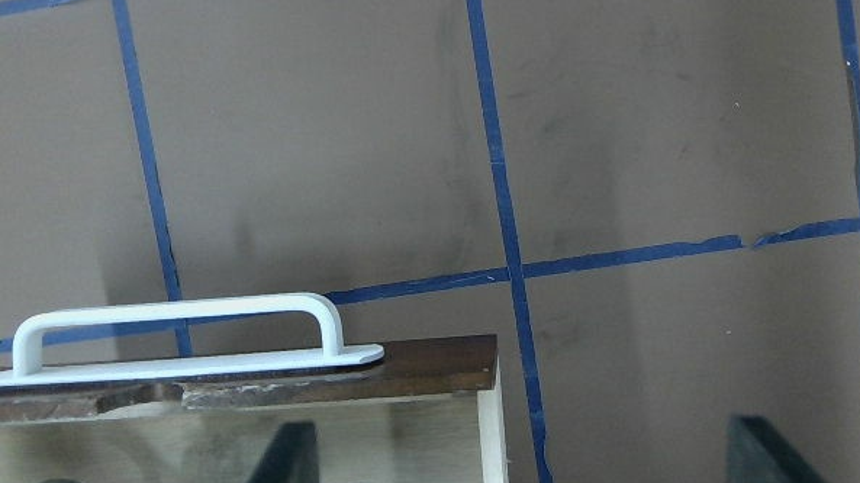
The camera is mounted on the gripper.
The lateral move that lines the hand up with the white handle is 234 mm left.
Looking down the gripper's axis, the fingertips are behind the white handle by 174 mm.
